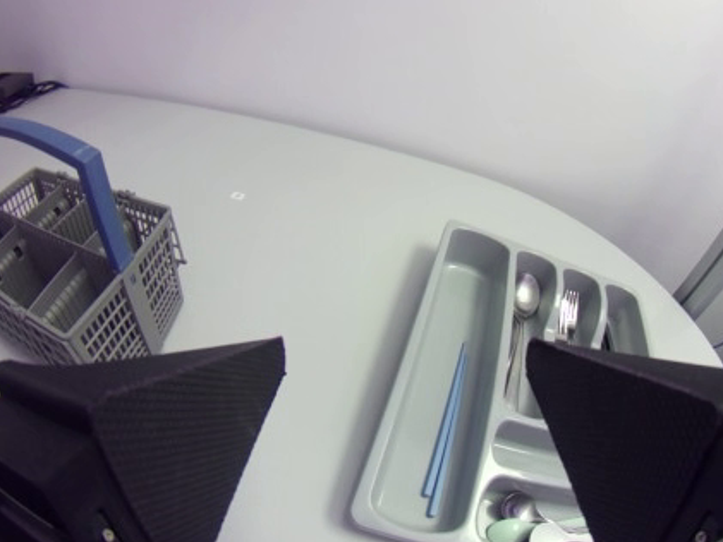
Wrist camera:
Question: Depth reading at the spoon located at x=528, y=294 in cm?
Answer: Approx. 44.6 centimeters.

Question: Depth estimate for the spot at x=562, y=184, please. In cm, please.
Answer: Approx. 69.4 centimeters.

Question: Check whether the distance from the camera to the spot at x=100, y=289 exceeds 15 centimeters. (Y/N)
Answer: Y.

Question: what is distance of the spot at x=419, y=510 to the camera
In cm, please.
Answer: Approx. 26.9 centimeters.

